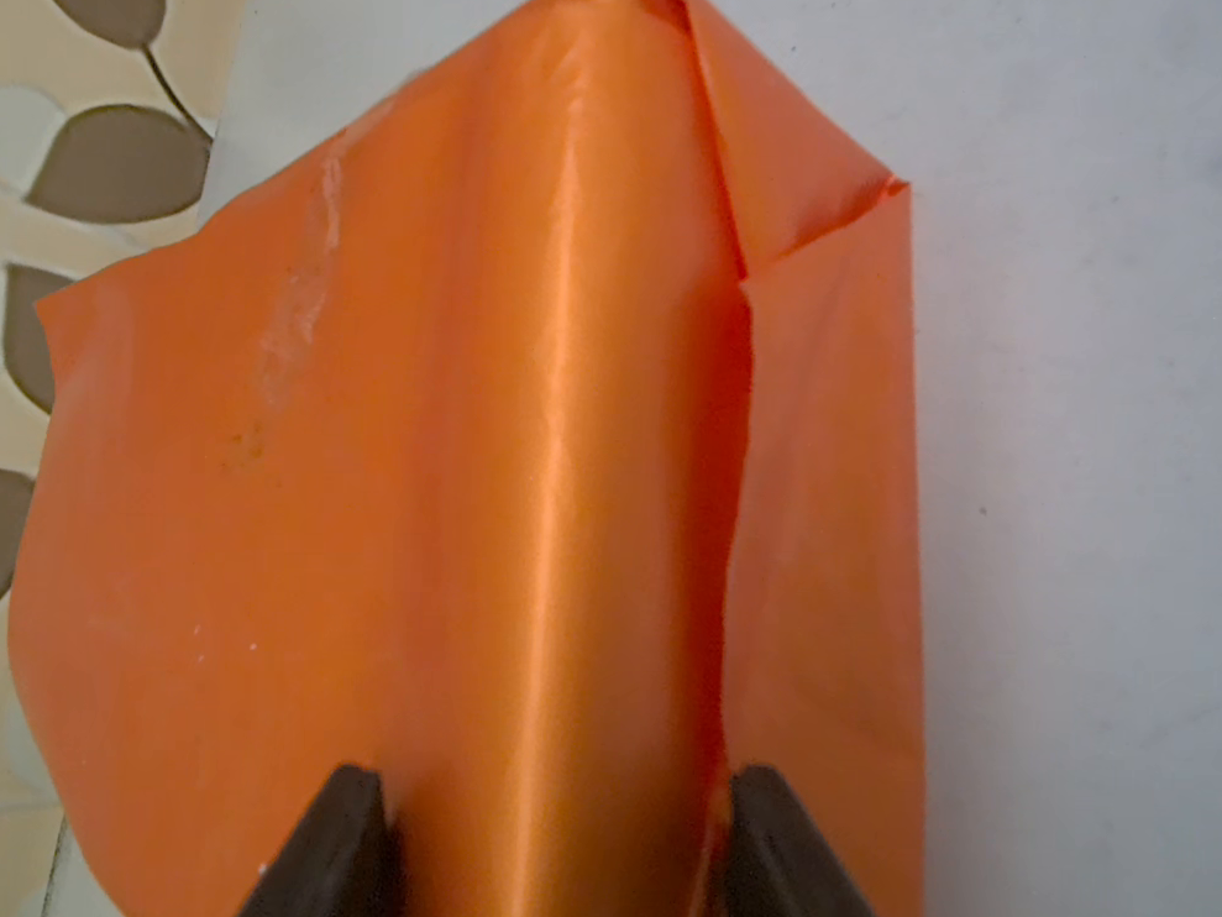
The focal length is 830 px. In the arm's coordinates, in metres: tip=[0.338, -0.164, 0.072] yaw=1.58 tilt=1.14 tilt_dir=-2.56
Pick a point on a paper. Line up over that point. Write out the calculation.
Paper: at (465, 440)
Going straight down, the gripper lands at: (551, 822)
Offset right in the picture ~ 0.001 m
Offset up in the picture ~ 0.039 m
Picture right, in the arm's axes = (cos(yaw), sin(yaw)) = (cos(1.58), sin(1.58)) = (-0.009, 1.000)
Picture up, in the arm's axes = (-sin(yaw), cos(yaw)) = (-1.000, -0.009)
Move = offset right * picture right + offset up * picture up = 0.001 * (-0.009, 1.000) + 0.039 * (-1.000, -0.009) = (-0.039, 0.001) m
New position = tip + move = (0.338, -0.164) + (-0.039, 0.001) = (0.299, -0.163) m
Length of the move = sqrt((-0.039)**2 + 0.001**2) = 0.039 m
Already lined up (within 0.02 m)? 0.039 >= 0.02, so no
